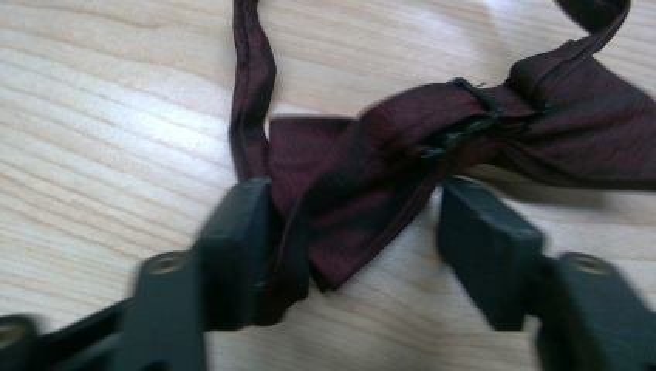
Input: Looking at this photo, what's the depth of the spot at pixel <519, 105> in millimeters?
Output: 93 mm
Input: What distance separates the spot at pixel <198, 99> from the spot at pixel <362, 262> in millimeters?
Output: 82 mm
Input: How far from the spot at pixel <519, 105> is the spot at pixel <466, 325> in millimeters?
Output: 65 mm
Input: For this image, determine the depth of the spot at pixel <466, 325>. Report lengths in millimeters.
Output: 99 mm
Input: Ranking the spot at pixel <433, 144> and the spot at pixel <339, 87> by distance from the camera, which comes out farther?
Output: The spot at pixel <339, 87>
